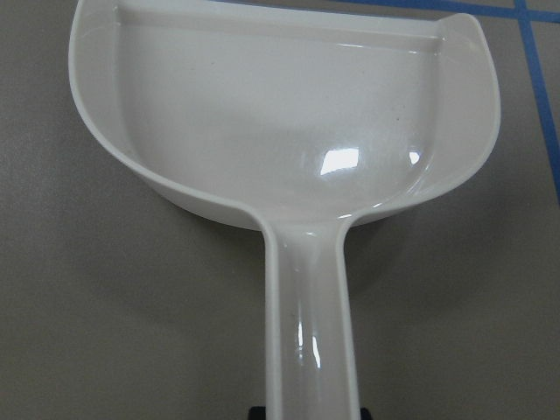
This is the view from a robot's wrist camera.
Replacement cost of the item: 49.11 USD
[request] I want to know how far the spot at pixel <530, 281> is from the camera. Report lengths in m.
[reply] 0.247 meters
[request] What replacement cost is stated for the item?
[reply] 49.11 USD
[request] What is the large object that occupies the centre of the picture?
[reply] A white dustpan
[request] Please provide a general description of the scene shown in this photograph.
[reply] A glossy, pale plastic dustpan lies on a plain grey-brown surface, with its handle extending toward the bottom of the picture. Strips of blue tape or blue lines run along the top and right side of the surface. Bright reflections of light are visible on the plastic.
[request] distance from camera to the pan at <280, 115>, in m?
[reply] 0.253 meters
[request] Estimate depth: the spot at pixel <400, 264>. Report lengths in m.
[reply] 0.241 meters
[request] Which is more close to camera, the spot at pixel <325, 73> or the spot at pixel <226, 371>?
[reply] The spot at pixel <226, 371>
